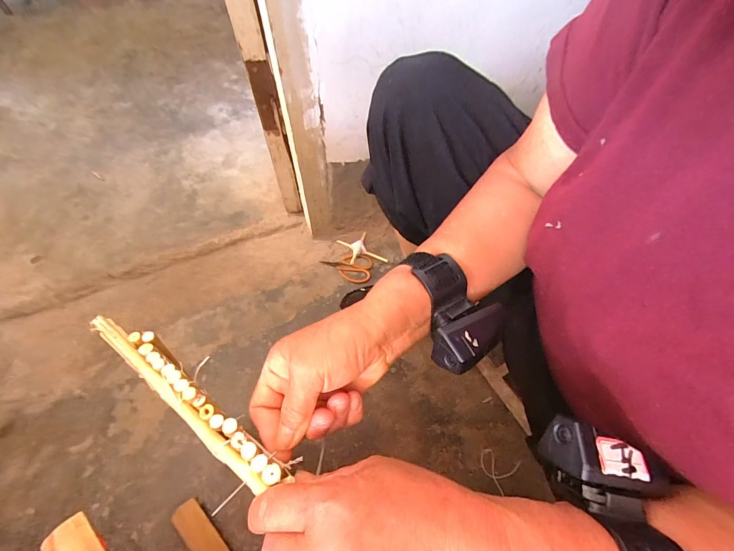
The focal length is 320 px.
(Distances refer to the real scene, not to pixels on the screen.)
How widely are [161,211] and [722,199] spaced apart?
0.977 meters

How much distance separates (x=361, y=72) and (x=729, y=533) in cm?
61.8

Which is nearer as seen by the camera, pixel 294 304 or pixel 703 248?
pixel 703 248

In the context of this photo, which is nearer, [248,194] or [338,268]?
[338,268]

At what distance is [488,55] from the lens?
0.616 m

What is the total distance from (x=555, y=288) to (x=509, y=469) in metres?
0.465

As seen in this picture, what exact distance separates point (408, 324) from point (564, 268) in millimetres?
117

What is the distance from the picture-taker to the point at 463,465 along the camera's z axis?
55.8 cm

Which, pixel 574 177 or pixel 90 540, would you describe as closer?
pixel 574 177

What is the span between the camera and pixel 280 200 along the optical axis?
2.691ft

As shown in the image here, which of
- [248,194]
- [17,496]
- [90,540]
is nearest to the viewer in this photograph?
[90,540]

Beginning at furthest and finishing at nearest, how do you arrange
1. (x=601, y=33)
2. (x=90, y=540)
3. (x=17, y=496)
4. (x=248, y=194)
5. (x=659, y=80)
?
(x=248, y=194)
(x=17, y=496)
(x=90, y=540)
(x=601, y=33)
(x=659, y=80)

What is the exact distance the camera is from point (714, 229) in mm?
158

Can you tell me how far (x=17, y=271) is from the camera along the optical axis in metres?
0.746

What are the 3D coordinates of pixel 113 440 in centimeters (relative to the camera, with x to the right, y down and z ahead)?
(-45.2, 29.3, 57.0)

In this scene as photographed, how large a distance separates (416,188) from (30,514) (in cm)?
79.0

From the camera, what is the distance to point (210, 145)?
99.4 centimetres

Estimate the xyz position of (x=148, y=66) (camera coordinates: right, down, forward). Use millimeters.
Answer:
(-877, -840, 1283)

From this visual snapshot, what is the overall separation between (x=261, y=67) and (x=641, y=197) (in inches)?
22.92

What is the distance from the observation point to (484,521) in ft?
0.520

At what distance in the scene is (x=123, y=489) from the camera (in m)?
0.536

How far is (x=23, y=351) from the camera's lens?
659 millimetres

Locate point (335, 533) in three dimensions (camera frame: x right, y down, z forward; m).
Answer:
(-0.014, 0.117, 0.145)
